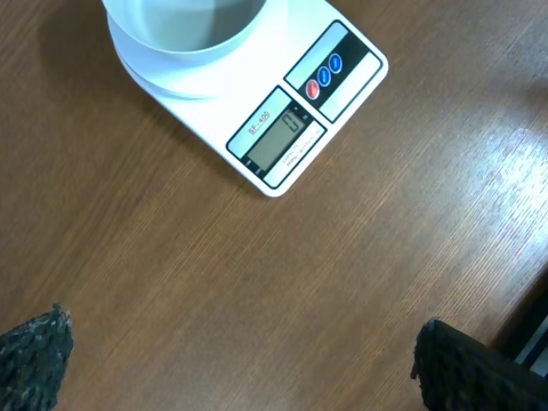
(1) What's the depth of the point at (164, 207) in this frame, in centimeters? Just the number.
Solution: 31.7
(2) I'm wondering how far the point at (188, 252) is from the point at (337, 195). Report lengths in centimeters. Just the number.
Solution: 13.7
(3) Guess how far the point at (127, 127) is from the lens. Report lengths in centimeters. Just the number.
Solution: 31.9
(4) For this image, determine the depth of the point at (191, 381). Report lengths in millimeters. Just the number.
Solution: 311
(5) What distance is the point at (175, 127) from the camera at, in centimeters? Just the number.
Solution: 32.0
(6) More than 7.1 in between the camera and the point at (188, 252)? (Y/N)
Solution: Y
